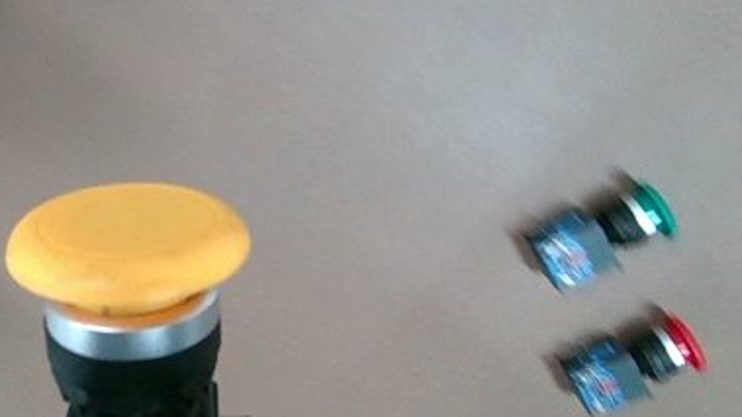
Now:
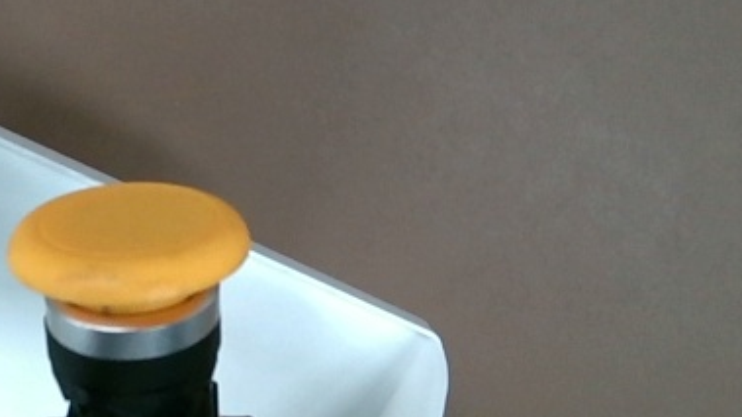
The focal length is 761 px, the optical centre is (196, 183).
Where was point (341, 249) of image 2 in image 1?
out of view
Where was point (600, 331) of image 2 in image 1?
hidden
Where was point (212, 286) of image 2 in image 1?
moved
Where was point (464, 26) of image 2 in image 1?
out of view
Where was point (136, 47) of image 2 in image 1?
out of view
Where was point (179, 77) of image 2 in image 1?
out of view
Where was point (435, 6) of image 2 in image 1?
out of view
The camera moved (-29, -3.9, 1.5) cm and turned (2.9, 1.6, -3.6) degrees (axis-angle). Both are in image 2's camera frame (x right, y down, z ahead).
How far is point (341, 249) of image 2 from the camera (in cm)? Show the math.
Same point in image 1: out of view, so can't triangulate
Depth ≈ 47.3 cm
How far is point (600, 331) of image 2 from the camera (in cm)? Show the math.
Same point in image 1: hidden, so can't triangulate
Depth ≈ 48.1 cm
